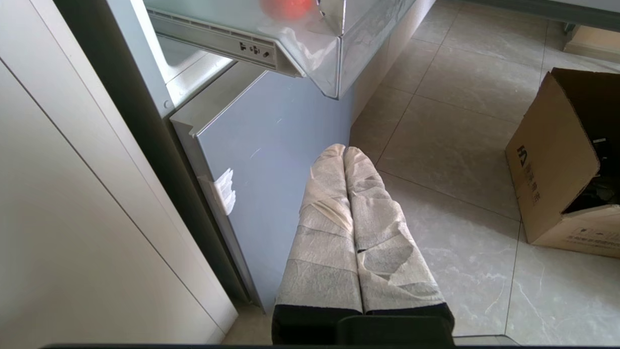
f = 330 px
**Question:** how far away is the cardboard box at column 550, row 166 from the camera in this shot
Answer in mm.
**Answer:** 1124

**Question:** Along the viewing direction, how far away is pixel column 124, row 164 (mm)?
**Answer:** 447

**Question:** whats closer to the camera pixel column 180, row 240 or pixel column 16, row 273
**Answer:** pixel column 16, row 273

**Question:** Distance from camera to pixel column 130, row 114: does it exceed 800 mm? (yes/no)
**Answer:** no

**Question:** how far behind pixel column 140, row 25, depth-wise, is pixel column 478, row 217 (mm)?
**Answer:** 908

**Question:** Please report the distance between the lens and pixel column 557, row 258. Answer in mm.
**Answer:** 1166

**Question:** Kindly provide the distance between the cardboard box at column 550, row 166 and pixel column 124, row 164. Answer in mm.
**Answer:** 1279

